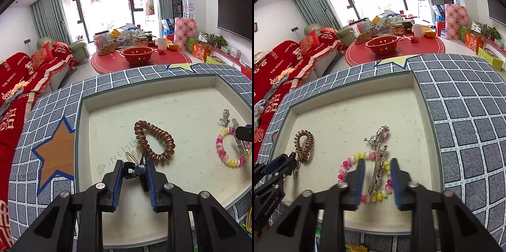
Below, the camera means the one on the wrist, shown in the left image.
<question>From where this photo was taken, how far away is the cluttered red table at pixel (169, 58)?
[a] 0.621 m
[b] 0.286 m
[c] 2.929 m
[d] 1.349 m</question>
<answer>[a]</answer>
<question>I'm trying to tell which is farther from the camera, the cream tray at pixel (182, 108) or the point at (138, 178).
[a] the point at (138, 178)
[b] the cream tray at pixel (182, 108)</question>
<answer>[b]</answer>
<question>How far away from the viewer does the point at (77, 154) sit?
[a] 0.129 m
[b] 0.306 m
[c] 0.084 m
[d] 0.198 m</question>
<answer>[a]</answer>
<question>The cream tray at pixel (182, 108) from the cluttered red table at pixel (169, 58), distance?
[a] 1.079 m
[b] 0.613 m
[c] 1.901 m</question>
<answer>[b]</answer>
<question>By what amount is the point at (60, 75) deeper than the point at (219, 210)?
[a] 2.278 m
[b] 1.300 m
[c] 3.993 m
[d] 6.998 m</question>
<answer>[b]</answer>
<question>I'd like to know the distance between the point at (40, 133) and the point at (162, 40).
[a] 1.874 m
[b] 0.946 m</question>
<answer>[b]</answer>
